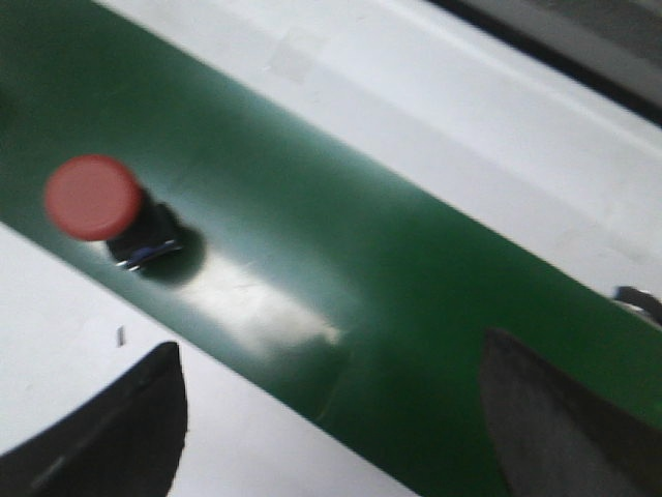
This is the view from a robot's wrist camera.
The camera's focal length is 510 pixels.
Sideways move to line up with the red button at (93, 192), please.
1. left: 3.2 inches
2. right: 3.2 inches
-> 1
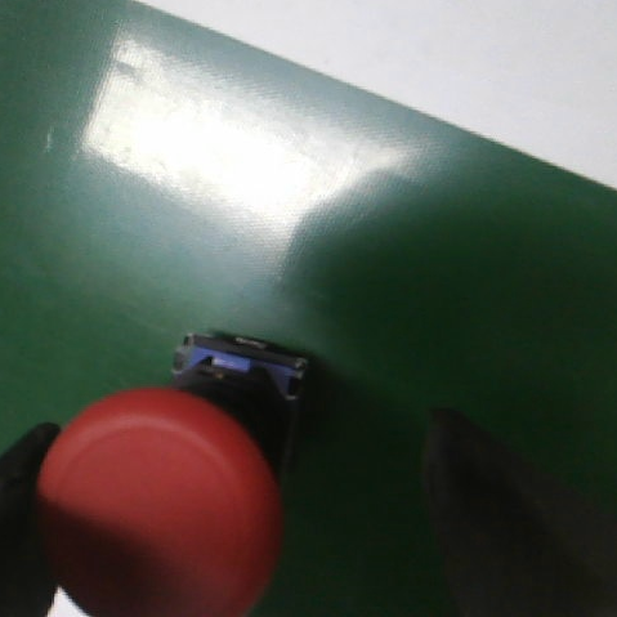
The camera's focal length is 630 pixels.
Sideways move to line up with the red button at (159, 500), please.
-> Left: 0.5 inches
